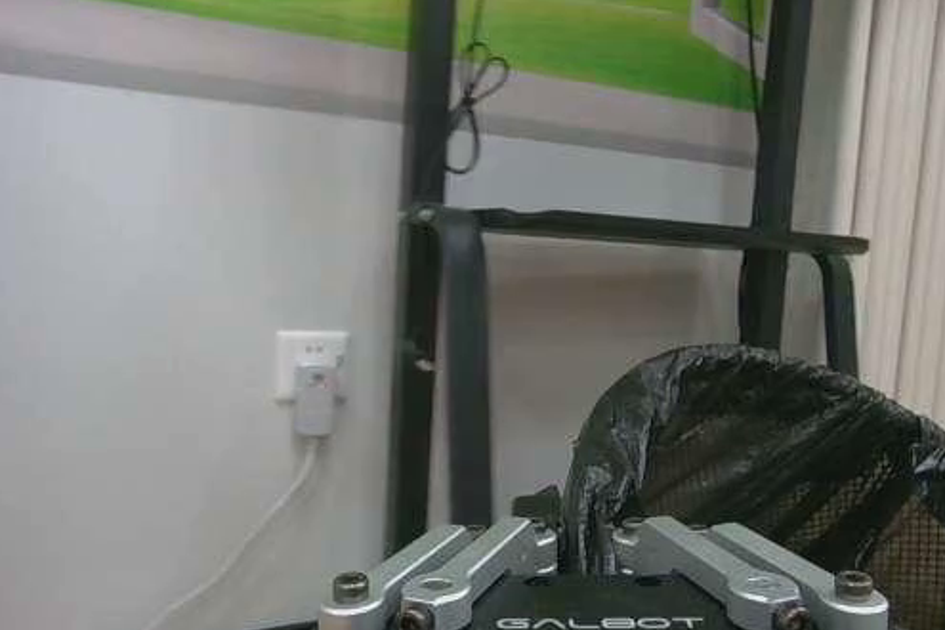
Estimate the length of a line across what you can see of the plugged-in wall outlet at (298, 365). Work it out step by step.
Physical size ≈ 7.5 cm
Endpoints: (275, 365), (340, 365)
Size in pixels = 340 − 275 = 65 px
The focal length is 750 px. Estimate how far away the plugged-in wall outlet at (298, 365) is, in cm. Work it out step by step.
Distance = focal length × physical size / size in pixels = 750 × 7.5 / 65 = 86.5 cm
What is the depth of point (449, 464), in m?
0.693
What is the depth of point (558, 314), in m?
1.053
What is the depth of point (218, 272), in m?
0.851
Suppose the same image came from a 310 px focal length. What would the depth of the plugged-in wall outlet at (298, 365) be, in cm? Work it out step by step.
Distance = focal length × physical size / size in pixels = 310 × 7.5 / 65 = 35.8 cm
